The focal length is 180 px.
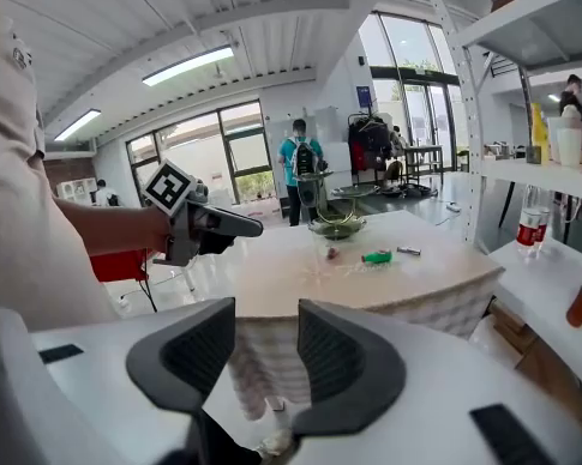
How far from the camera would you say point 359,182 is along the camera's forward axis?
11.669 ft

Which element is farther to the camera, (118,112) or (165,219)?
(118,112)

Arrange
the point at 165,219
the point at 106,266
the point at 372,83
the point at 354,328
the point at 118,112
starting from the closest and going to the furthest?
the point at 354,328 < the point at 165,219 < the point at 106,266 < the point at 118,112 < the point at 372,83

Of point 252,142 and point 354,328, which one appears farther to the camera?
point 252,142

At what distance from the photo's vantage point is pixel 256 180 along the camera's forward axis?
3.78 metres

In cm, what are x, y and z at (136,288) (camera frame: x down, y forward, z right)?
(76.9, 181.4, -193.5)

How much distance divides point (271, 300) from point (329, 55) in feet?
11.79

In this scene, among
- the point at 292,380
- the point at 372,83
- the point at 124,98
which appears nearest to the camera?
the point at 292,380

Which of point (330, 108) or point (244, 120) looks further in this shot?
point (244, 120)

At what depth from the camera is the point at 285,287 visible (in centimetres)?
51.4

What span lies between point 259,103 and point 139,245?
3985 mm

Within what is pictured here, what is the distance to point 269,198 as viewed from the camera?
3795 millimetres

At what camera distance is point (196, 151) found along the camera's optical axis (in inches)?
136.97

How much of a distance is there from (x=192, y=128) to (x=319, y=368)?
180.20 inches

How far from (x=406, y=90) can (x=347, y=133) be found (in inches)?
89.43

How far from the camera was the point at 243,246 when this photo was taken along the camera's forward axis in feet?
8.98

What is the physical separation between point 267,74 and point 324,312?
4.16 m

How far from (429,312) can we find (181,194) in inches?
23.75

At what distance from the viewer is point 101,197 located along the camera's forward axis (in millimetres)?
2635

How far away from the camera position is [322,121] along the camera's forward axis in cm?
301.5

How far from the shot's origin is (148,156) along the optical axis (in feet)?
11.06

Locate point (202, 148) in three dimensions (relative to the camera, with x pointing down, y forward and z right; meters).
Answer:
(-1.868, 3.470, -1.955)

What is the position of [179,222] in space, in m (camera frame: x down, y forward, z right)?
(-0.012, 0.230, -0.158)
